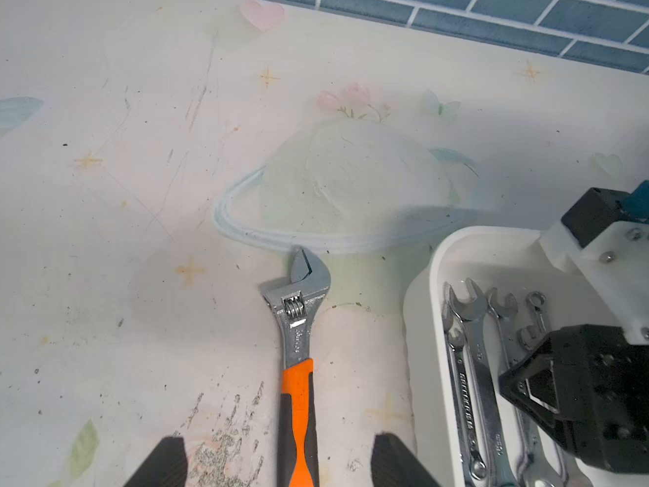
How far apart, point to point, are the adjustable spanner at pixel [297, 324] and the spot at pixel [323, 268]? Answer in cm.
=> Around 4.9 centimetres
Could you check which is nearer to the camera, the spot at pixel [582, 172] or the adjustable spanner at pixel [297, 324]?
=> The adjustable spanner at pixel [297, 324]
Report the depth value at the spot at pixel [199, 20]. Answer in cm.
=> Around 36.4 centimetres
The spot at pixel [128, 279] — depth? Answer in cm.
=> Around 24.2 centimetres
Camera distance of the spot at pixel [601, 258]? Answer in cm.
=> Around 22.5 centimetres
